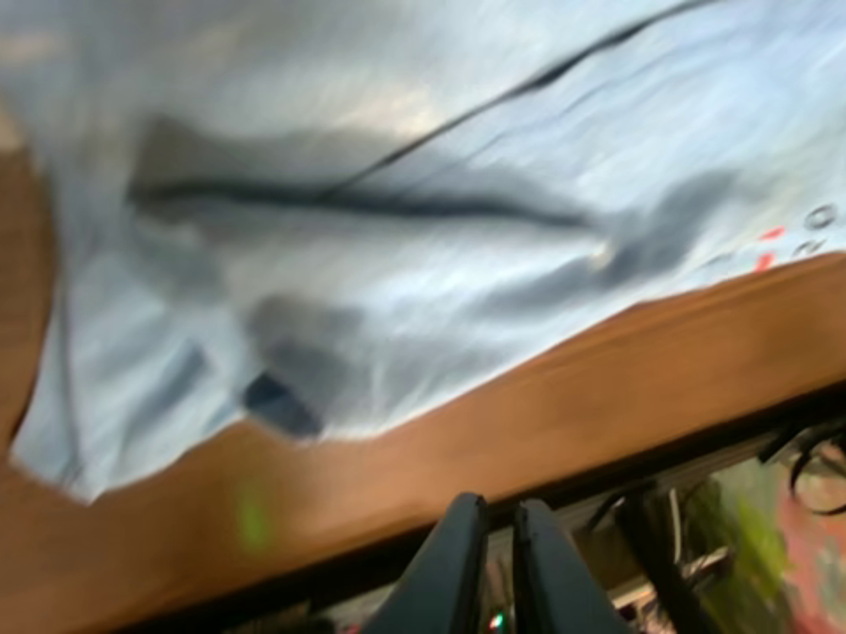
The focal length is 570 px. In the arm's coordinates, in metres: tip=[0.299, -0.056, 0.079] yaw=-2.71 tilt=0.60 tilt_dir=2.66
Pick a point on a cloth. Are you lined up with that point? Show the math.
Cloth: pixel (383, 185)
Spot straight below the gripper: (376, 213)
Gap right in the picture ≈ 0.004 m
Gap up in the picture ≈ 0.000 m
Picture right, in the arm's axes = (cos(yaw), sin(yaw)) = (cos(-2.71), sin(-2.71)) = (-0.908, -0.418)
Picture up, in the arm's axes = (-sin(yaw), cos(yaw)) = (0.418, -0.908)
Move = gap right · picture right + gap up · picture up = 0.004 · (-0.908, -0.418) + 0.000 · (0.418, -0.908) = (-0.004, -0.002) m
Target = tip + move = (0.299, -0.056) + (-0.004, -0.002) = (0.295, -0.058) m
Distance to move = √((-0.004)² + (-0.002)²) = 0.004 m
Lined up (within 0.02 m)? 0.004 < 0.02, so yes
